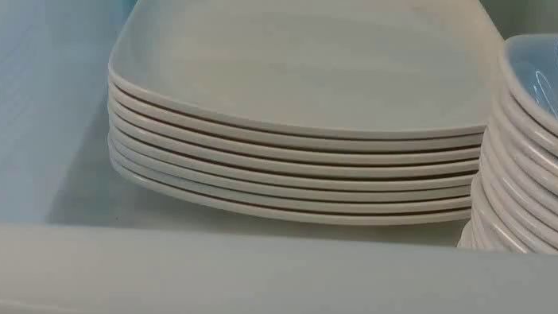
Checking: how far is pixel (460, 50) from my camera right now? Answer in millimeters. 482 millimetres
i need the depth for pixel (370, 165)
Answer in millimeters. 354 millimetres
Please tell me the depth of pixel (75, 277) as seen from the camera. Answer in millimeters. 139 millimetres
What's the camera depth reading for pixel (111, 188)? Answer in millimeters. 415 millimetres
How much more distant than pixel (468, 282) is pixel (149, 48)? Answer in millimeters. 313 millimetres
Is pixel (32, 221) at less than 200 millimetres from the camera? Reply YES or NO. NO
